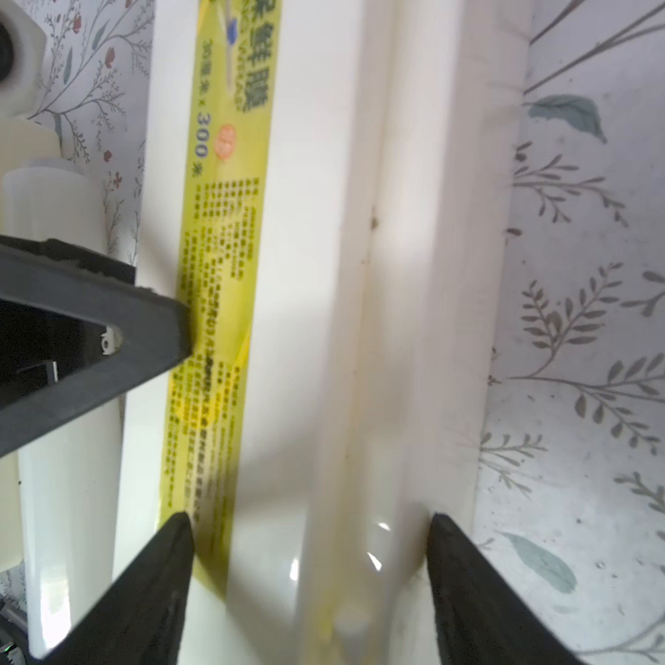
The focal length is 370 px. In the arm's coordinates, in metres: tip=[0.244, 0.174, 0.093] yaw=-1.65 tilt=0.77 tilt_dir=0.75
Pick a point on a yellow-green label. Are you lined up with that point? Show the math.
Yellow-green label: pixel (238, 31)
Going straight down, the gripper lands at: (311, 538)
Error right in the picture: about -0.012 m
Error up in the picture: about 0.118 m
Picture right, in the arm's axes = (cos(yaw), sin(yaw)) = (cos(-1.65), sin(-1.65)) = (-0.079, -0.997)
Picture up, in the arm's axes = (-sin(yaw), cos(yaw)) = (0.997, -0.079)
Move = error right * picture right + error up * picture up = -0.012 * (-0.079, -0.997) + 0.118 * (0.997, -0.079) = (0.119, 0.003) m
Goal = tip + move = (0.244, 0.174) + (0.119, 0.003) = (0.363, 0.177) m
Distance to move = sqrt(0.119^2 + 0.003^2) = 0.119 m
Lined up (within 0.02 m)? 0.119 >= 0.02, so no
